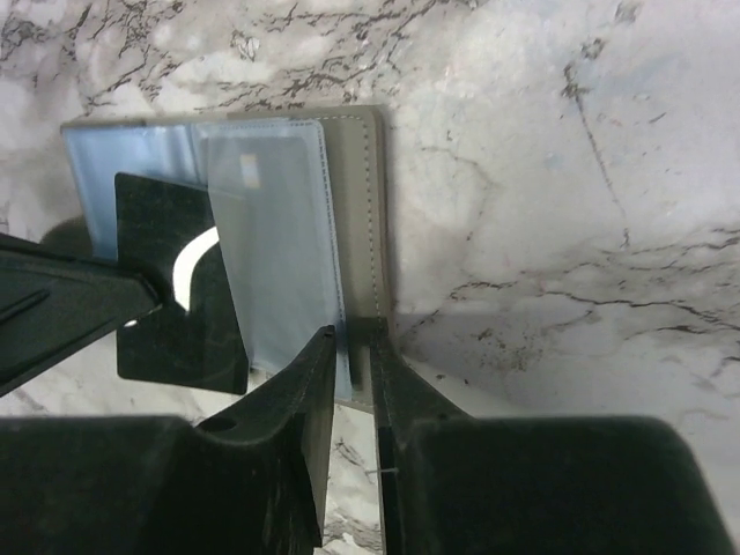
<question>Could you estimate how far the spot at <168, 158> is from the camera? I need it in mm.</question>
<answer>approx. 167 millimetres</answer>
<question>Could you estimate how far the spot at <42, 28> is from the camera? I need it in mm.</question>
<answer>approx. 191 millimetres</answer>
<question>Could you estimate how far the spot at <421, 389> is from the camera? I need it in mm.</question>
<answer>approx. 93 millimetres</answer>
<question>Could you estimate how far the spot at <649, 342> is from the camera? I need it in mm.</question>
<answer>approx. 112 millimetres</answer>
